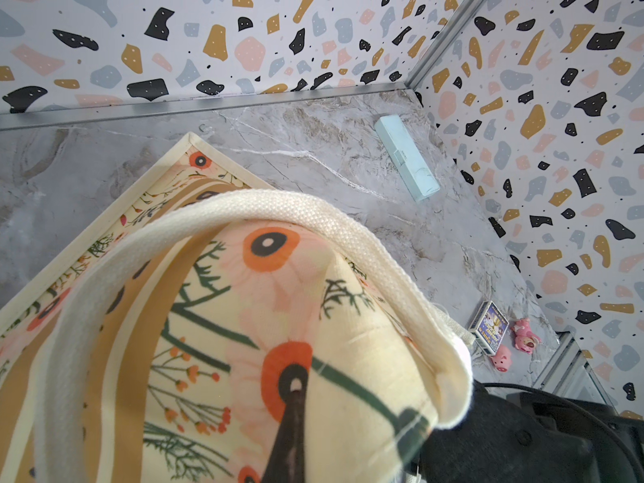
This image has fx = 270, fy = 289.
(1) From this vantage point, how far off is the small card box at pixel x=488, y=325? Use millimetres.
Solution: Maybe 557mm.
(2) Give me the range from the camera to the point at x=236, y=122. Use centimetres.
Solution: Somewhere near 47.6cm.
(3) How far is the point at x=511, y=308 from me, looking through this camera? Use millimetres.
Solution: Depth: 627mm.
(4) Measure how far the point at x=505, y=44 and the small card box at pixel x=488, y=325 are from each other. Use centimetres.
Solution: 58.7cm or so.
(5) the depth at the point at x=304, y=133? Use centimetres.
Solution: Looks like 53.7cm.
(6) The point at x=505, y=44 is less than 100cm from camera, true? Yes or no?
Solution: Yes.
